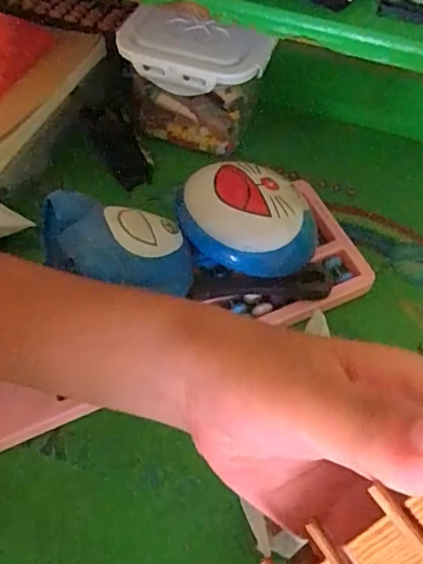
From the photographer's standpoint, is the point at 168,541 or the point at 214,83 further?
the point at 214,83

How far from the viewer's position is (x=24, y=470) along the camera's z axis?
31.6 centimetres

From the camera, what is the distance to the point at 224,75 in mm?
349

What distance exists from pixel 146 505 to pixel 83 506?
34 millimetres

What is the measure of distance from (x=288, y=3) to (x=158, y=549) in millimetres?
309

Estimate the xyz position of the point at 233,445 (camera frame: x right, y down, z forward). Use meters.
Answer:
(0.007, 0.051, 0.182)

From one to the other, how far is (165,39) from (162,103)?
49 millimetres

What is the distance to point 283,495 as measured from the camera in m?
0.18

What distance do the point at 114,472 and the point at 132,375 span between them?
13.2 cm

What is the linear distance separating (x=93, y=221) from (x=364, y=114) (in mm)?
260

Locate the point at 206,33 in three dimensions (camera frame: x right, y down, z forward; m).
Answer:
(-0.004, -0.188, 0.378)

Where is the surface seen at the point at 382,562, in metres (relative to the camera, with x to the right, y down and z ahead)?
(0.038, 0.060, 0.127)

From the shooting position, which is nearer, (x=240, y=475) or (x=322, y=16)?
(x=240, y=475)

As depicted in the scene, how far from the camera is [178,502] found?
1.015ft

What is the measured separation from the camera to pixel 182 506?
0.31 metres

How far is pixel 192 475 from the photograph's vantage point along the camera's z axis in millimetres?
315

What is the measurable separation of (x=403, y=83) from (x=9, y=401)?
363 mm

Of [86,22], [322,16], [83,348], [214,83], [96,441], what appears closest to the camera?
[83,348]

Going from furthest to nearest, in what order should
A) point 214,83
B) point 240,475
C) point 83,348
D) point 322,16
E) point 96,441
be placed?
point 214,83
point 96,441
point 322,16
point 83,348
point 240,475

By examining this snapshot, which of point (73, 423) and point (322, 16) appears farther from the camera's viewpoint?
point (73, 423)

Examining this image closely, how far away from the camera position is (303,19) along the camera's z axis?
0.29 m

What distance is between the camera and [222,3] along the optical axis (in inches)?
11.81

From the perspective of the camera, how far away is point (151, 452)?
0.32 metres
